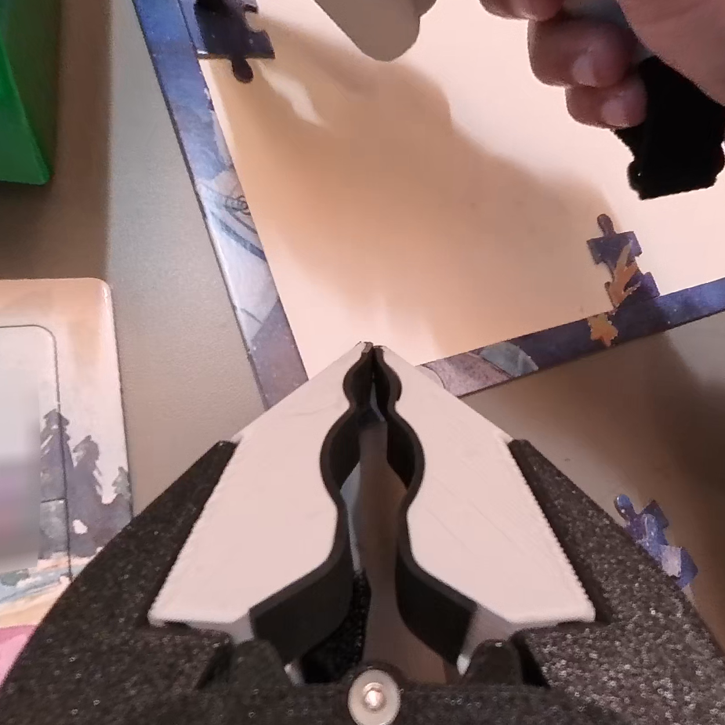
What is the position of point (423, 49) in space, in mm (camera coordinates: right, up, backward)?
(26, 128, -204)

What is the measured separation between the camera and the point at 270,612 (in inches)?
2.46

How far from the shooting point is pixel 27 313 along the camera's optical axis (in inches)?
5.12

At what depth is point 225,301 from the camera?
14.7cm

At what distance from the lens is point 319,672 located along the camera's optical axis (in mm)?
123

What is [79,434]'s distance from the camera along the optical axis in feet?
0.408

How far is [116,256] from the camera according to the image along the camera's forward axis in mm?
142

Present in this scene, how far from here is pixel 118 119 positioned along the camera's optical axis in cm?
15.6

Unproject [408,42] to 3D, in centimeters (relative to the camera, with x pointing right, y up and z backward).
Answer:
(1.4, 9.7, -15.1)

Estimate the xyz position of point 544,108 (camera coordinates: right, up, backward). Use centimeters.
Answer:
(8.2, 11.2, -21.6)

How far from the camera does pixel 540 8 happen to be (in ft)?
0.426

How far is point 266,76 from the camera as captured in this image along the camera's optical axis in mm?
177

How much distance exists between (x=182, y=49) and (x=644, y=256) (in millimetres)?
199

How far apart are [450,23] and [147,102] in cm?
13.5

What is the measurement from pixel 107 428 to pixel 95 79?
11.1cm
